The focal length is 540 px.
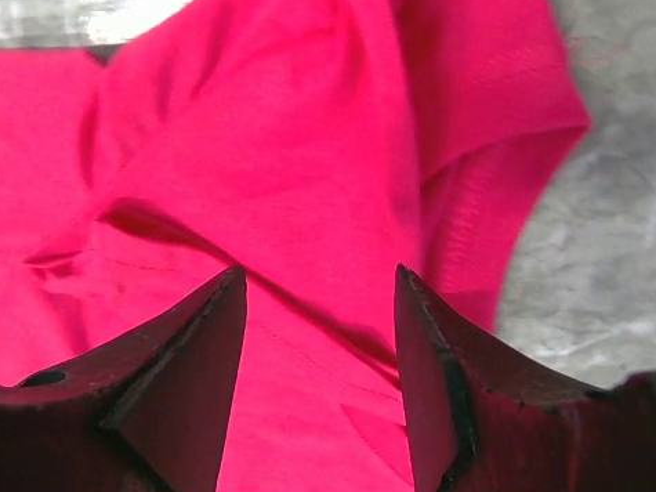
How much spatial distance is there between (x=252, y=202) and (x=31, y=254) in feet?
0.357

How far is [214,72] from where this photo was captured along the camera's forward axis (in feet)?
0.608

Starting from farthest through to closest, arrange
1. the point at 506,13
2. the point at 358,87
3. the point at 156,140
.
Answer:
the point at 156,140
the point at 358,87
the point at 506,13

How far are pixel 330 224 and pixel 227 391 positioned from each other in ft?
0.294

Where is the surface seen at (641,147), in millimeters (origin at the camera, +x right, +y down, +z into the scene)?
(101, -32, 171)

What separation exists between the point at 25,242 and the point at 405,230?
0.168 meters

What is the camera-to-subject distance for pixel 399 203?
7.17 inches

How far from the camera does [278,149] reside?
19.4 cm

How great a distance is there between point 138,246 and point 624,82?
0.586 feet

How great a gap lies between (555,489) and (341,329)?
16.9cm

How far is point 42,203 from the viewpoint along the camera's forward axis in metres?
0.228

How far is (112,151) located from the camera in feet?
0.663

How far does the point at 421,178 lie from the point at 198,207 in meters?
0.085

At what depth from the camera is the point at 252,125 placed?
0.191m

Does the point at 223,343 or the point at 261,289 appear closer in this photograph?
the point at 223,343

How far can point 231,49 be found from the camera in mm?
180

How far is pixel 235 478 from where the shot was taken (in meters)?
0.279

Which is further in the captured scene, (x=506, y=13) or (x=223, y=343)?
(x=506, y=13)

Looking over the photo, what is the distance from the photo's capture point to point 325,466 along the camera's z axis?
0.260 metres

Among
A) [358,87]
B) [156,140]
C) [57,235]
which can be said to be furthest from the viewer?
[57,235]

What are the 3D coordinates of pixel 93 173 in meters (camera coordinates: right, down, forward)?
(-0.092, -0.029, 0.212)

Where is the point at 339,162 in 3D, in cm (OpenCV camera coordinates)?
(0.4, -3.0, 19.1)
